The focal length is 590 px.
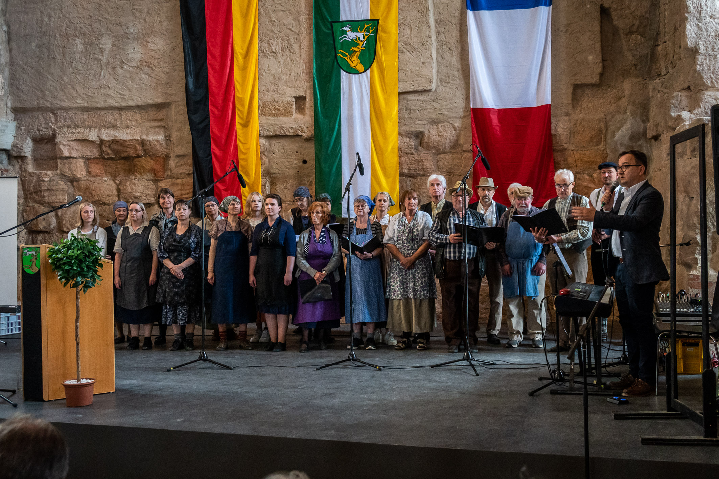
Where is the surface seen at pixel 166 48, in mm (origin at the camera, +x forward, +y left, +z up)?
(8078, 2651, 2625)

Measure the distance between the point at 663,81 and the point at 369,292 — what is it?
3.88 m

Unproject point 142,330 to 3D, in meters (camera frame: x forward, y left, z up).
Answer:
(6.20, 2.29, -0.95)

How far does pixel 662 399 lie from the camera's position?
3.58 m

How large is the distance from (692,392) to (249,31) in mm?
6501

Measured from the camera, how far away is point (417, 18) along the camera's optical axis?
737 centimetres

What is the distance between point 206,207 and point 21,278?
263cm

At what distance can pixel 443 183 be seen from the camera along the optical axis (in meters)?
5.87

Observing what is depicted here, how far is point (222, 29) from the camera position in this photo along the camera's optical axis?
7734 mm

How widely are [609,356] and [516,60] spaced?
3688mm

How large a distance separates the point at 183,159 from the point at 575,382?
20.0ft

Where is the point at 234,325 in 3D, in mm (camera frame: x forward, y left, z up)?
(6316, 1339, -923)

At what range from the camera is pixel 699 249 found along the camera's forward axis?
546 centimetres

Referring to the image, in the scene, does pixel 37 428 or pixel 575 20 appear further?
pixel 575 20

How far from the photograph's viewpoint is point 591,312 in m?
2.97

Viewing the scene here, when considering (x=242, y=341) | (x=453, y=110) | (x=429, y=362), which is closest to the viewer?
(x=429, y=362)

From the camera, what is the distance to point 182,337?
5898mm

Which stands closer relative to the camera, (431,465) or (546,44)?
(431,465)

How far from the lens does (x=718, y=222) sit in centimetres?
277

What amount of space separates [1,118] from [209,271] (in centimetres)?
480

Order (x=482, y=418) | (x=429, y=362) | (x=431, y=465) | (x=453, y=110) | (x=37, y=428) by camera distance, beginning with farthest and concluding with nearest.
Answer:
(x=453, y=110), (x=429, y=362), (x=482, y=418), (x=431, y=465), (x=37, y=428)

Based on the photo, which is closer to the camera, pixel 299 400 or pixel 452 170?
pixel 299 400

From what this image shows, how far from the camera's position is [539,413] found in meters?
3.28
